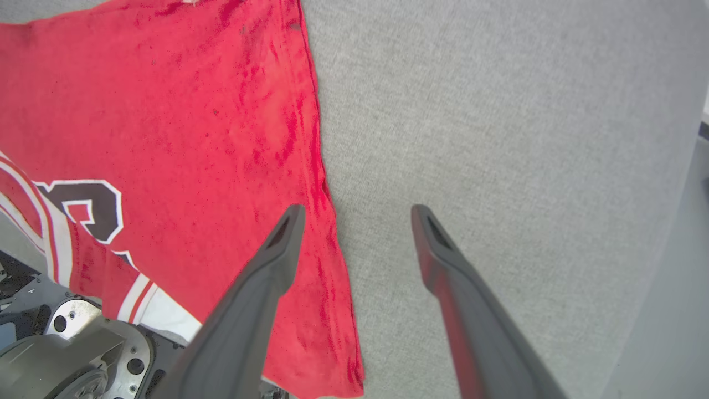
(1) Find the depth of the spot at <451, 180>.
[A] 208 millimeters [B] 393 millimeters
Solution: A
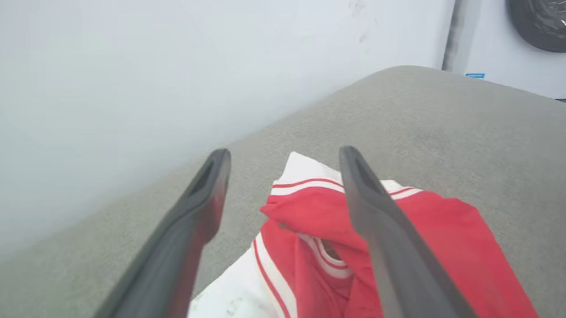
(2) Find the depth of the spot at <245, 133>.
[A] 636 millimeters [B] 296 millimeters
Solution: A
